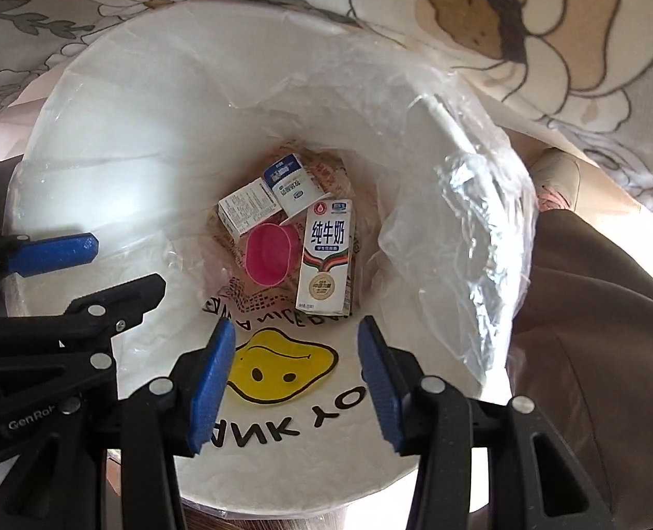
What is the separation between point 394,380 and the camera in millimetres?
85

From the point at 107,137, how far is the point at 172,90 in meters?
0.052

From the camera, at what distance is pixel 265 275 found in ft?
1.147

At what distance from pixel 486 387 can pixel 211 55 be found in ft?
0.613

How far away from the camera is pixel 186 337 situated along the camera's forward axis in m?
0.253

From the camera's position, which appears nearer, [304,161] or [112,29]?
[112,29]

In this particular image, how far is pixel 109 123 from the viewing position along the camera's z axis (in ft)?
0.483

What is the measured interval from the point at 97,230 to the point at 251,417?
0.174 m

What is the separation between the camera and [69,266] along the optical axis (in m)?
0.147

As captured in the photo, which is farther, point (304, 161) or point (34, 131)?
point (304, 161)

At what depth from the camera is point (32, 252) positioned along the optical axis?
0.117 metres

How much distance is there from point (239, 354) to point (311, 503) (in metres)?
0.174

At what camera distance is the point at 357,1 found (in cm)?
6.2

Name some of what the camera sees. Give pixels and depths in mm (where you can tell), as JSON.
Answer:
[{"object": "tall milk carton", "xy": [327, 262], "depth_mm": 324}, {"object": "pink cup", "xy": [270, 254], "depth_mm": 346}, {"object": "clear bag", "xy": [102, 128]}, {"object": "small white box", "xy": [244, 208], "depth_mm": 337}]

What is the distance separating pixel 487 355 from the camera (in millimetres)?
99

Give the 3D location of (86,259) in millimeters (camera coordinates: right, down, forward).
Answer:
(-149, -2, 157)

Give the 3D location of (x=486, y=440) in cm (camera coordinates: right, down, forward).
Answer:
(4.4, 4.8, 6.8)

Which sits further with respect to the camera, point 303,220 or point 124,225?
point 303,220
